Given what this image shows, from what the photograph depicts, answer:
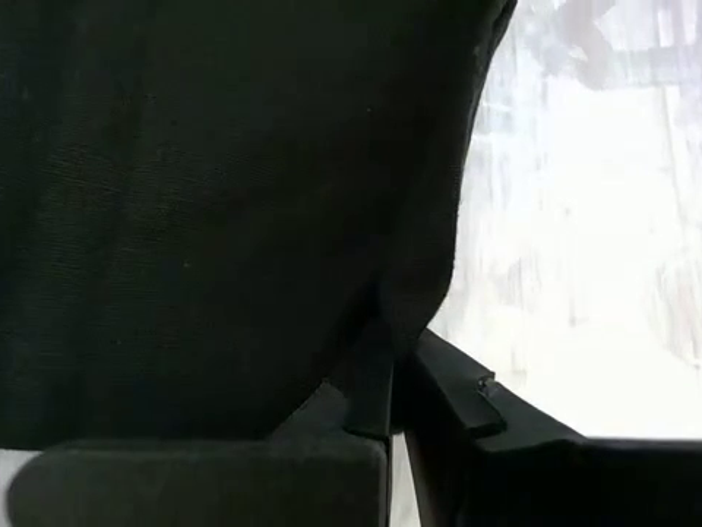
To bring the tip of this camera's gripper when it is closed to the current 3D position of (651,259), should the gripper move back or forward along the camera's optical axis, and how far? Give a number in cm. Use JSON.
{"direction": "forward", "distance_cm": 3.7}

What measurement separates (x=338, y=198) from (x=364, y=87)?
1.30 inches

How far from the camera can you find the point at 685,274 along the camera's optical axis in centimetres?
15.1

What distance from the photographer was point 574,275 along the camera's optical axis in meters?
0.13

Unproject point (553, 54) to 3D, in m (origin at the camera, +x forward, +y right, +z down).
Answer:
(0.145, 0.062, -0.064)

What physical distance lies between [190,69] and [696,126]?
0.17m

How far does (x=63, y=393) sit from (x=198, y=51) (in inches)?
3.60

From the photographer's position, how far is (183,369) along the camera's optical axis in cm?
11.6

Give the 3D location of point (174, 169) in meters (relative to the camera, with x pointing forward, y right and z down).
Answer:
(0.120, -0.045, -0.024)

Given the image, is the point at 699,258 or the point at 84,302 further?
the point at 699,258

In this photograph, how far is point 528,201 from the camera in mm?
133

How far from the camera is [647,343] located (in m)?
0.14

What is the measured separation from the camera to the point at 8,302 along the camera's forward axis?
10.9 centimetres

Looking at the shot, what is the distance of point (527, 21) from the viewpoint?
0.15 m

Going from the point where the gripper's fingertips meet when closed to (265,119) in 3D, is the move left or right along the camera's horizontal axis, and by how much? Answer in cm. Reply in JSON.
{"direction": "left", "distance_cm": 3.2}

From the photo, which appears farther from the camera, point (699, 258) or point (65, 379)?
point (699, 258)

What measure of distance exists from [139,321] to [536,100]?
0.13m

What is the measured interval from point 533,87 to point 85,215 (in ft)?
0.42

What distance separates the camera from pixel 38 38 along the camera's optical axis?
0.11 metres

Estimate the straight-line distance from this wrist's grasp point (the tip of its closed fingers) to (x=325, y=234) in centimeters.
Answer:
3.9

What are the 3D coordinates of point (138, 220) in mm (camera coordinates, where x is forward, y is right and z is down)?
(117, -53, -11)

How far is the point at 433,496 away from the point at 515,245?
7.6 cm

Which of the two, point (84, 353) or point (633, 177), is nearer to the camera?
point (84, 353)

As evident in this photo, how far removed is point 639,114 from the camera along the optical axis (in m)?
0.15

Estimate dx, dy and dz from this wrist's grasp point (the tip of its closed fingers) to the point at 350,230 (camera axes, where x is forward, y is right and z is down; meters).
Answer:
(0.023, -0.010, -0.029)
